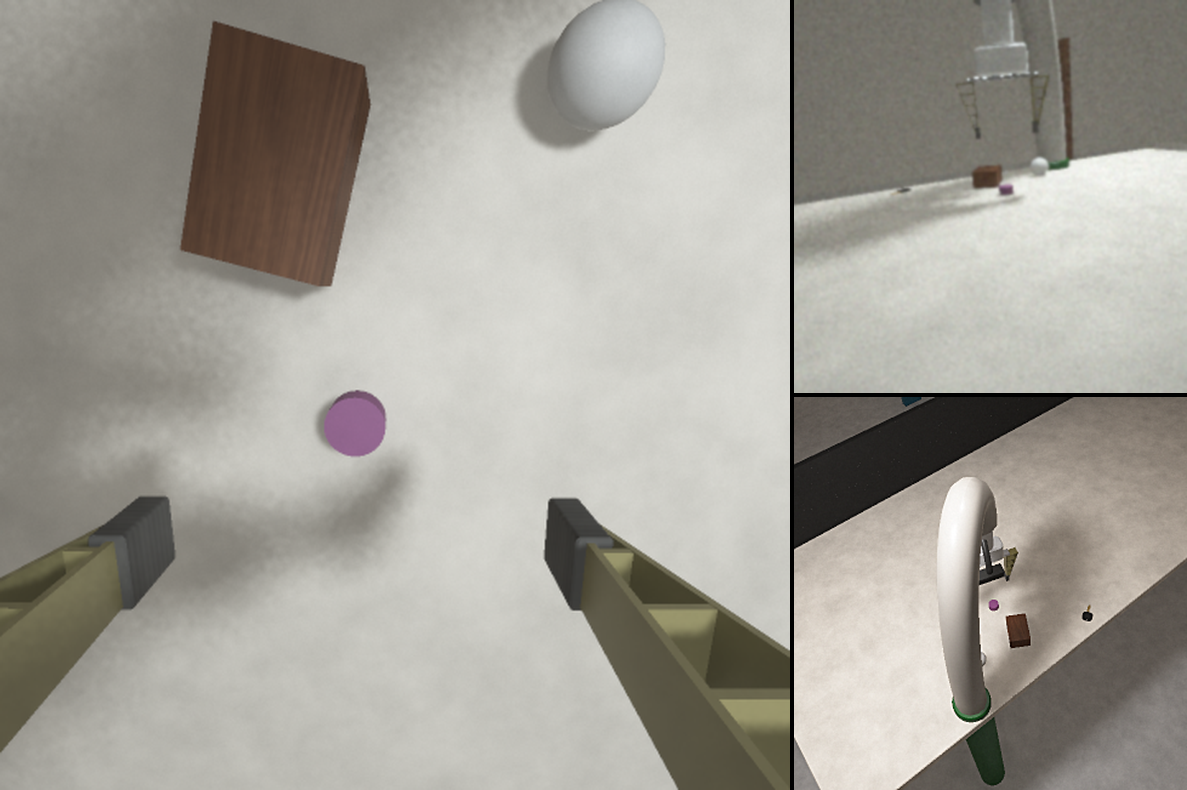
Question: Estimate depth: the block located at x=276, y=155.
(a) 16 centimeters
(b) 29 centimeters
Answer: a

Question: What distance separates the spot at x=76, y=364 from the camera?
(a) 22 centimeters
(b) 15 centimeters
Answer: a

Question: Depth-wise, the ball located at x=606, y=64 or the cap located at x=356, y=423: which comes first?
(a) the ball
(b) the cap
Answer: a

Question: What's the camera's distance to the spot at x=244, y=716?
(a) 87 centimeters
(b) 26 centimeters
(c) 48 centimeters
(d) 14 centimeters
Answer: b

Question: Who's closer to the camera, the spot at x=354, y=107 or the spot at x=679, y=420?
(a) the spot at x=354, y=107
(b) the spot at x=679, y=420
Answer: a

